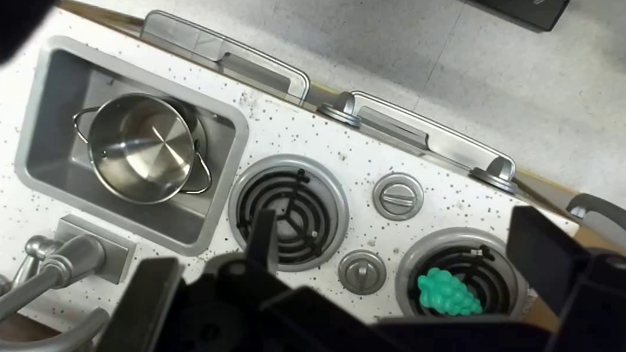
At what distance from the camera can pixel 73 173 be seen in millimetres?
542

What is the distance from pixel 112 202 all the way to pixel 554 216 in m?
0.498

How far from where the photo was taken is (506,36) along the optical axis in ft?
3.048

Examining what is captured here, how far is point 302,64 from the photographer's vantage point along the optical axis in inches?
39.43

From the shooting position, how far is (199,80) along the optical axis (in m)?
0.464

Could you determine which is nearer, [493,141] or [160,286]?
[160,286]

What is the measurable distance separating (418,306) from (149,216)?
1.076ft

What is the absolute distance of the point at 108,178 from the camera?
512mm

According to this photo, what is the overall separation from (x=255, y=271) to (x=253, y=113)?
14.45 inches

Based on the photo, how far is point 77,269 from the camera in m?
0.462

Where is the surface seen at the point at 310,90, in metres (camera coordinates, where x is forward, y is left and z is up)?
(0.593, 0.003, 0.118)

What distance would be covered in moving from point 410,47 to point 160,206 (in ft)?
2.216

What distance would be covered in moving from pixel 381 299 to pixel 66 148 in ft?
1.423

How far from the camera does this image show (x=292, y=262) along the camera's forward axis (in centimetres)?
49.1

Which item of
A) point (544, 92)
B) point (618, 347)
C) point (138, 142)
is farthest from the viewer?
point (544, 92)

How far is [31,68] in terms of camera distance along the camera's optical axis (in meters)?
0.490

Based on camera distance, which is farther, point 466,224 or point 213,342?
point 466,224

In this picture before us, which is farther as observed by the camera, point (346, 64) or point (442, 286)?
point (346, 64)

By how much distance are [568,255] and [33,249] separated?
0.538m

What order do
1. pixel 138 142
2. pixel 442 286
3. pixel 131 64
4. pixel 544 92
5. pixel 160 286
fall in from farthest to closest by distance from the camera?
pixel 544 92, pixel 138 142, pixel 131 64, pixel 442 286, pixel 160 286

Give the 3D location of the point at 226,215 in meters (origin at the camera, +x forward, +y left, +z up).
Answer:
(0.497, 0.099, -0.046)

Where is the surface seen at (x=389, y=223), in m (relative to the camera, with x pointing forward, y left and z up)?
(0.469, -0.084, -0.052)

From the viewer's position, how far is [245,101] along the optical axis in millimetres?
463
